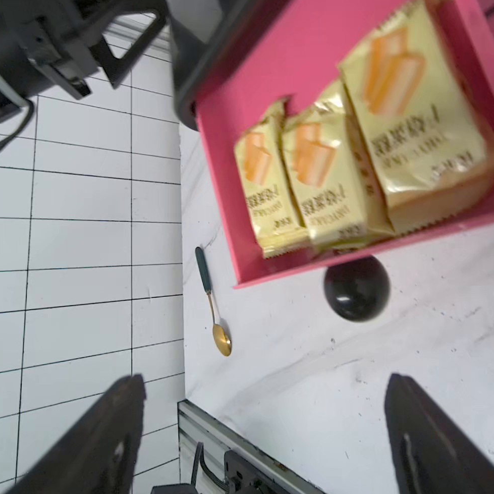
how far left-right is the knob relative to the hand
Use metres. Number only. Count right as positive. 0.038
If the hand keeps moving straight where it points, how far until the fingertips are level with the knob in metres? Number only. 0.058
